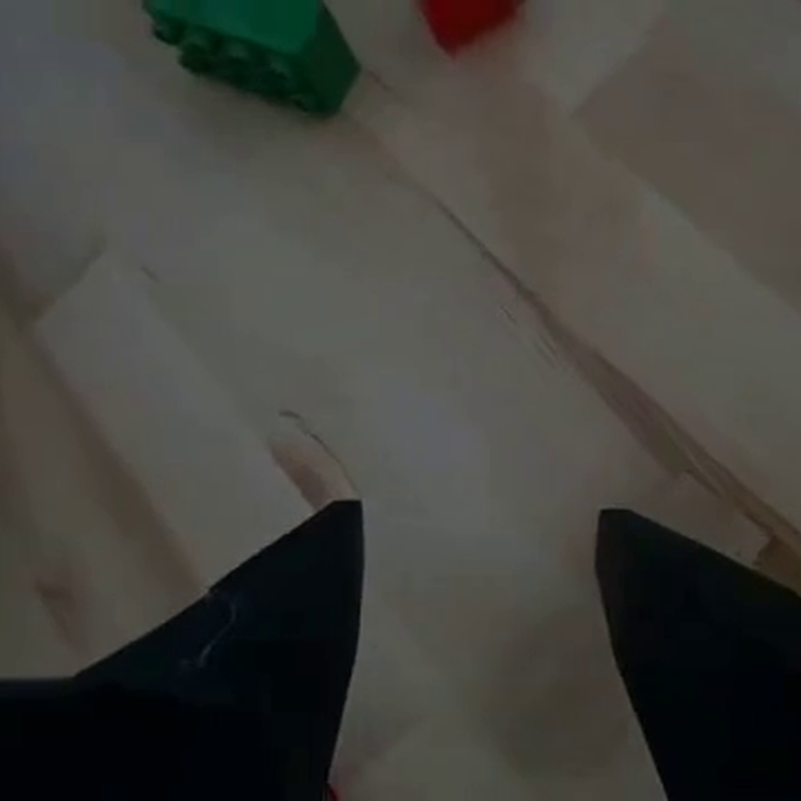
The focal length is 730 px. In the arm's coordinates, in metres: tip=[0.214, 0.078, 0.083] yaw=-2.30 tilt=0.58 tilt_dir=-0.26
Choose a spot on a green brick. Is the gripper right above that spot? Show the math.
Green brick: at (268, 45)
Spot straight below the gripper: (558, 520)
Error right in the picture ≈ -0.079 m
Error up in the picture ≈ 0.140 m
Picture right, in the arm's axes = (cos(yaw), sin(yaw)) = (cos(-2.30), sin(-2.30)) = (-0.666, -0.746)
Picture up, in the arm's axes = (-sin(yaw), cos(yaw)) = (0.746, -0.666)
Move = error right · picture right + error up · picture up = -0.079 · (-0.666, -0.746) + 0.140 · (0.746, -0.666) = (0.157, -0.034) m
New position = tip + move = (0.214, 0.078) + (0.157, -0.034) = (0.371, 0.044) m
Distance to move = √(0.157² + (-0.034)²) = 0.161 m
Lined up (within 0.02 m)? 0.161 ≥ 0.02, so no
